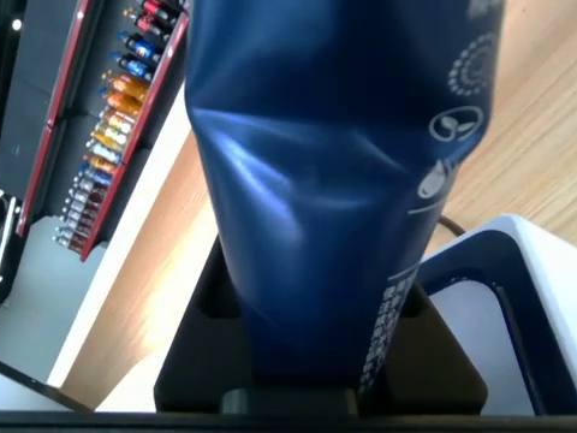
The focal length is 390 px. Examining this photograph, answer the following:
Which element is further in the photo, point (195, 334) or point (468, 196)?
point (468, 196)

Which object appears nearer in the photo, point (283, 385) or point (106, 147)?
point (283, 385)

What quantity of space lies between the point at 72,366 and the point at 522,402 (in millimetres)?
532

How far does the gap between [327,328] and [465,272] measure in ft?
0.27

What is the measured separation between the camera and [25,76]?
70.82 inches

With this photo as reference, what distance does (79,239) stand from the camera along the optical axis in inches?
82.41

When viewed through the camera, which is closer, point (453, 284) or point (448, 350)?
point (448, 350)

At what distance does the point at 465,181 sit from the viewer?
26.2 centimetres

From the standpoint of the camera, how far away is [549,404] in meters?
0.10

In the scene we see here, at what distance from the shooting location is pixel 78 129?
6.227 feet

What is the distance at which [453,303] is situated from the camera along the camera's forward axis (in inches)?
5.16

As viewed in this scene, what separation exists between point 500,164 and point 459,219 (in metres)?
0.04

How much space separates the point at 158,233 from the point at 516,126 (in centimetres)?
28.8

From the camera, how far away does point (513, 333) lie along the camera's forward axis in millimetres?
108

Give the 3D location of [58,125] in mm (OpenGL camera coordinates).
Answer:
(-1110, 438, -1851)

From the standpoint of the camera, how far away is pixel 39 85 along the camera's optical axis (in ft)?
5.96

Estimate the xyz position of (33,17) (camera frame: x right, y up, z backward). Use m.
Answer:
(-1.138, 0.888, -1.701)
